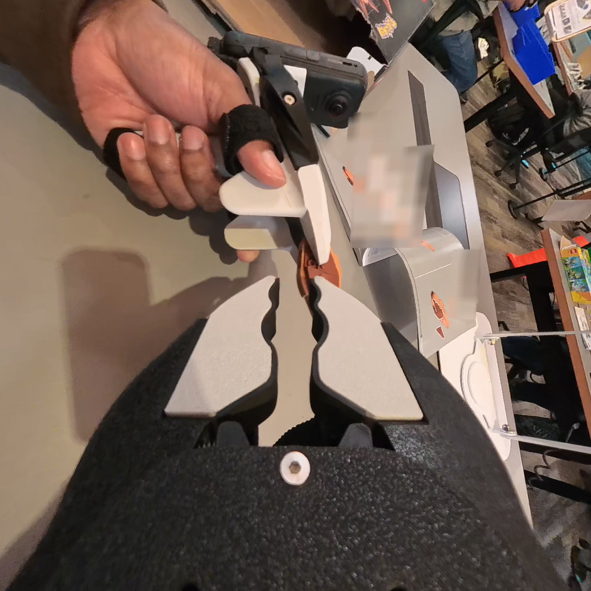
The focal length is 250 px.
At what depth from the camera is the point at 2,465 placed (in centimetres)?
13.4

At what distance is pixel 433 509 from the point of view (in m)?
0.045

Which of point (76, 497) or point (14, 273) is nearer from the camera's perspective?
point (76, 497)

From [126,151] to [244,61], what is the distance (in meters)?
0.091

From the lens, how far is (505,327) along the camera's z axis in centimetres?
220.8

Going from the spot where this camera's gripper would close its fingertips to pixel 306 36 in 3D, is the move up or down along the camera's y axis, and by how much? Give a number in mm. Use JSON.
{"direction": "up", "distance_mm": 342}

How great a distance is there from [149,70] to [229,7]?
24.2cm

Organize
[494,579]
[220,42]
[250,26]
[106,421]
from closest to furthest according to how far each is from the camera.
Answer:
[494,579]
[106,421]
[220,42]
[250,26]

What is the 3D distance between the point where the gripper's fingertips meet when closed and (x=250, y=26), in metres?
0.335

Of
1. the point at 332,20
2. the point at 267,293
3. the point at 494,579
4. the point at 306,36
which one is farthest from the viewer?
the point at 332,20

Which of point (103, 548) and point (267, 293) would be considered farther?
point (267, 293)

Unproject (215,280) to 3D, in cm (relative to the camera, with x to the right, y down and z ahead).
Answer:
(-6.9, -1.3, 21.4)

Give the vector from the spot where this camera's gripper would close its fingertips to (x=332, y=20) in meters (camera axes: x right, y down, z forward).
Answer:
(0.057, -0.407, 0.230)

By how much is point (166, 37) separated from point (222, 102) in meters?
0.039

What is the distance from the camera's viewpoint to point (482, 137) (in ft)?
9.974

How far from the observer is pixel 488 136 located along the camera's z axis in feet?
10.402

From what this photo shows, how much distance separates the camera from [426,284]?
270mm

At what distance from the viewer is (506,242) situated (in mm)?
2777

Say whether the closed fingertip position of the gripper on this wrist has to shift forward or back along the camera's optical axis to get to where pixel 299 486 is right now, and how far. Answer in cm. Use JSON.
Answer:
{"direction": "back", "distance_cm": 9.7}

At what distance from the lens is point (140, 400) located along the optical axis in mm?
66

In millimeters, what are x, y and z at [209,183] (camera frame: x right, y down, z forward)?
(-55, -72, 160)

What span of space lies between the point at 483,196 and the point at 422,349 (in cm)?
326.0

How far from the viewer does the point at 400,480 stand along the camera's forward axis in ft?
0.159

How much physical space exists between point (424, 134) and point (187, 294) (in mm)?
519

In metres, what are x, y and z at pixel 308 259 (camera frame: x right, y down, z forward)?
(0.008, -0.023, 0.158)

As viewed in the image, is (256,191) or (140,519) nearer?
(140,519)

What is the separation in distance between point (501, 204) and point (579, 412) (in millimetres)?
2681
